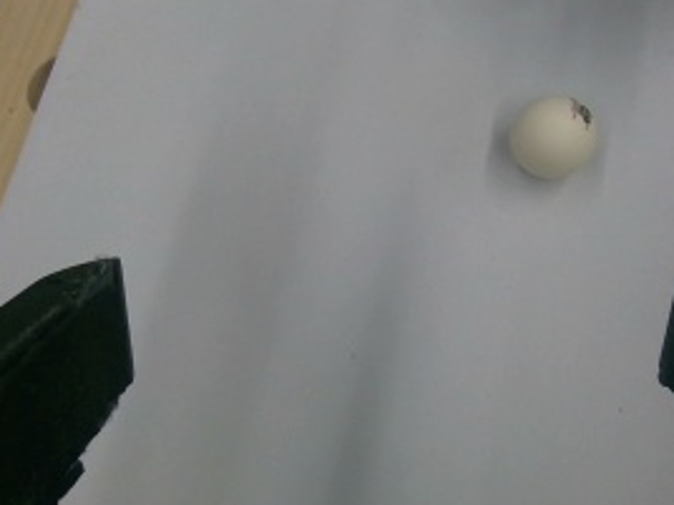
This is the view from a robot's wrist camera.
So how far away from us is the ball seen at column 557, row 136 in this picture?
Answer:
25.4 cm
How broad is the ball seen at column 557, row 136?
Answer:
4.1 cm
